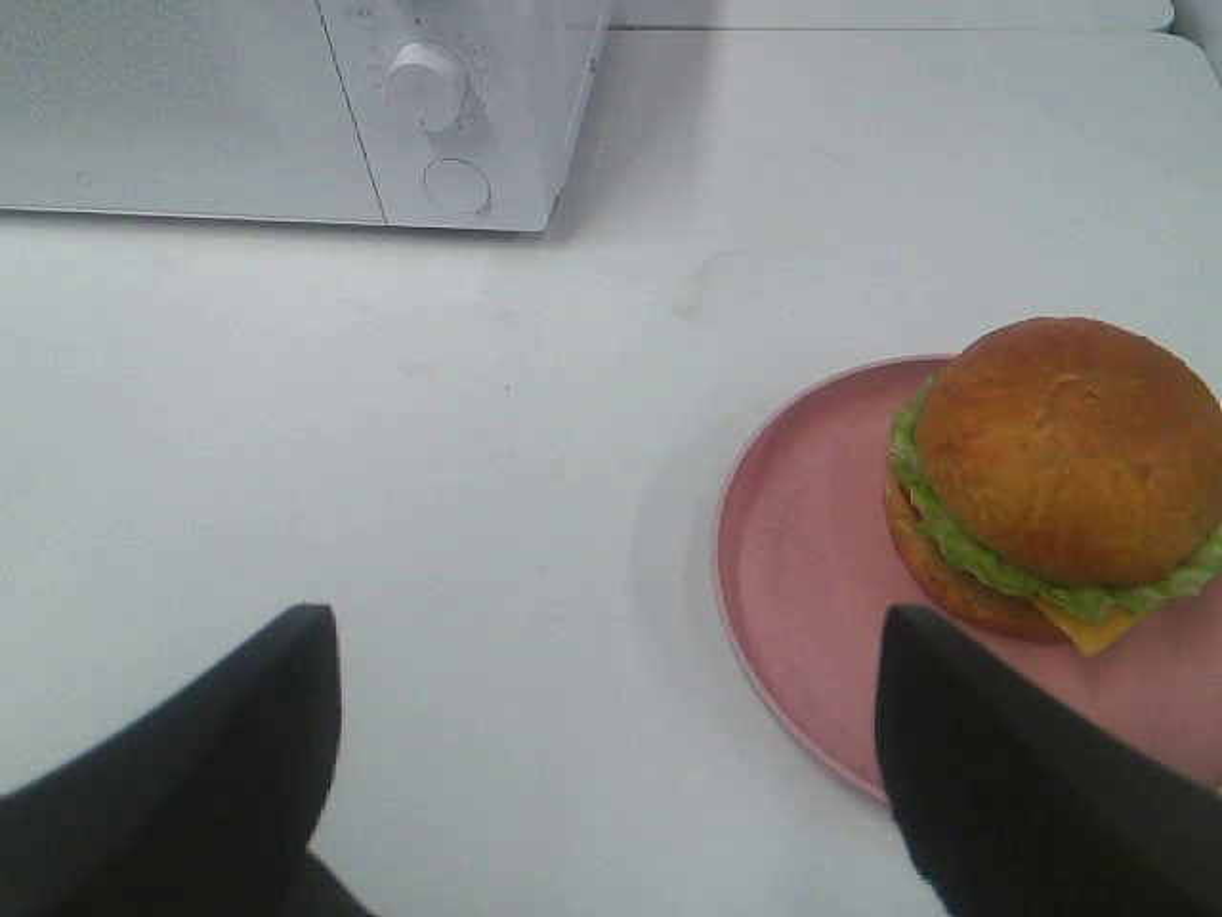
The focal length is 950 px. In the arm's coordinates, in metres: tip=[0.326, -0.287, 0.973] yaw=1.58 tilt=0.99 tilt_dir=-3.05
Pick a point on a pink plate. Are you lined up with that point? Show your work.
Pink plate: pixel (812, 554)
Spot straight below the gripper: below the image
Error right in the image ≈ 0.058 m
Error up in the image ≈ 0.139 m
Image right, in the arm's axes = (cos(yaw), sin(yaw)) = (cos(1.58), sin(1.58)) = (-0.009, 1.000)
Image up, in the arm's axes = (-sin(yaw), cos(yaw)) = (-1.000, -0.009)
Move = error right × image right + error up × image up = 0.058 × (-0.009, 1.000) + 0.139 × (-1.000, -0.009) = (-0.140, 0.057) m
Goal = tip + move = (0.326, -0.287) + (-0.140, 0.057) = (0.186, -0.230) m
Distance to move = √((-0.140)² + 0.057²) = 0.151 m
Lined up (within 0.02 m)? 0.151 ≥ 0.02, so no
